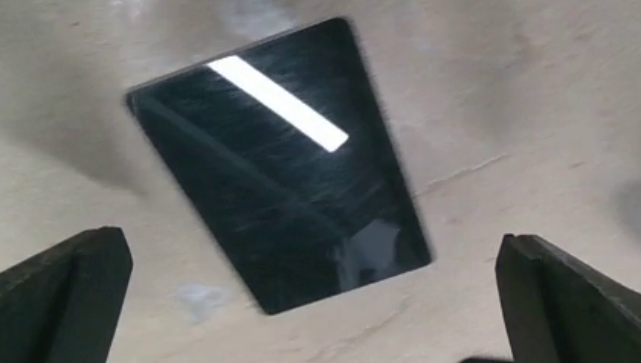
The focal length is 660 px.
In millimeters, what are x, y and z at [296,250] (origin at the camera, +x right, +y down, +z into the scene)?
(-6, 19, 183)

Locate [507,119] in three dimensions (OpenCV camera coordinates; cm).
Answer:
(4.7, -1.5, 16.1)

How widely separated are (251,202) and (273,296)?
0.038 metres

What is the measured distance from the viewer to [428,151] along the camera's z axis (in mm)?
165

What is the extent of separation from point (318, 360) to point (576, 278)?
122 mm

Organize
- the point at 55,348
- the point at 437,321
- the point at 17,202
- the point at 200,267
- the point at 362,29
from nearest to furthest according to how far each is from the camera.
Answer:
the point at 55,348
the point at 362,29
the point at 17,202
the point at 200,267
the point at 437,321

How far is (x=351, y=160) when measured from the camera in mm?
164

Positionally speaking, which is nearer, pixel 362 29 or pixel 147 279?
pixel 362 29

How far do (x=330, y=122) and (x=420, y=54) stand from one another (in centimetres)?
2.7

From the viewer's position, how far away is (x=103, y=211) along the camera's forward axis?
6.53 inches

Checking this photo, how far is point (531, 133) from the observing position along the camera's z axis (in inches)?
6.47

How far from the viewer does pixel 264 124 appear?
0.154m

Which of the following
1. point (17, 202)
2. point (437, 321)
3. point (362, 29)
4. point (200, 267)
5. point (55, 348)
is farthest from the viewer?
point (437, 321)

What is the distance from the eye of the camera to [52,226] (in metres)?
0.167

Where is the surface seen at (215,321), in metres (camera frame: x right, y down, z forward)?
(-0.031, 0.041, 0.198)

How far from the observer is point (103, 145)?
0.153m

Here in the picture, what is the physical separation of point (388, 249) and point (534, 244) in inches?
2.35

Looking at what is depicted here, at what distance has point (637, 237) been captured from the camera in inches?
7.68

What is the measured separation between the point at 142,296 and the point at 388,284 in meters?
0.070

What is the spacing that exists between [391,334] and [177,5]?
5.00 inches

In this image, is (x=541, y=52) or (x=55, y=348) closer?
(x=55, y=348)

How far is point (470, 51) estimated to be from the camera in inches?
5.77

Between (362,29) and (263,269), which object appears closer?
(362,29)
